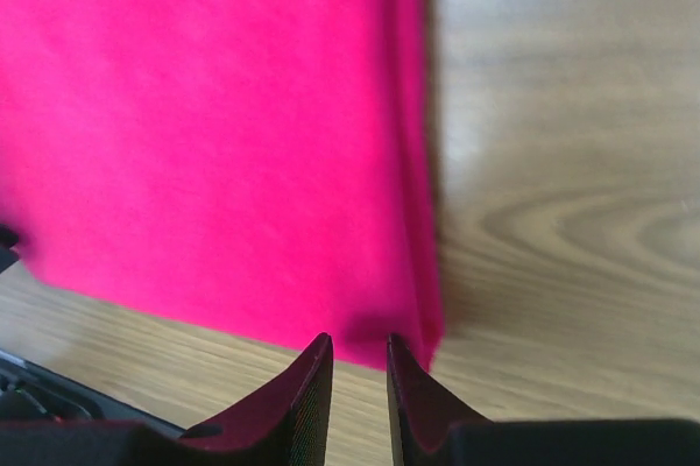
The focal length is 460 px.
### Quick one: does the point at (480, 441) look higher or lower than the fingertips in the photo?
lower

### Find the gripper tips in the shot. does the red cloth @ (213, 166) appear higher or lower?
higher

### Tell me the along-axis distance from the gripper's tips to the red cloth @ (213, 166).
0.045 m

